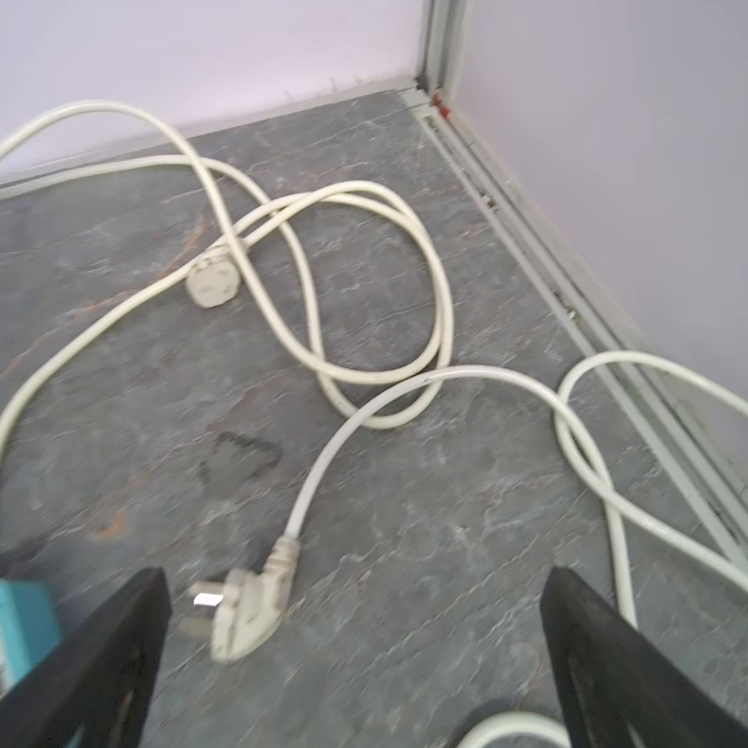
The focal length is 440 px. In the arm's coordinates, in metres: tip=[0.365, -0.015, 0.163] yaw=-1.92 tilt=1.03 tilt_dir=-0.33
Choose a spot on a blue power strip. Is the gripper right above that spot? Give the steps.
Blue power strip: pixel (3, 611)
Going straight down, the gripper lands at: (357, 620)
Offset right in the image ≈ -0.156 m
Offset up in the image ≈ 0.003 m
Image right, in the arm's axes = (cos(yaw), sin(yaw)) = (cos(-1.92), sin(-1.92)) = (-0.342, -0.940)
Image up, in the arm's axes = (-sin(yaw), cos(yaw)) = (0.940, -0.342)
Move = offset right * image right + offset up * image up = -0.156 * (-0.342, -0.940) + 0.003 * (0.940, -0.342) = (0.056, 0.146) m
New position = tip + move = (0.365, -0.015) + (0.056, 0.146) = (0.421, 0.131) m
Distance to move = sqrt(0.056^2 + 0.146^2) = 0.156 m
Lined up (within 0.02 m)? 0.156 >= 0.02, so no
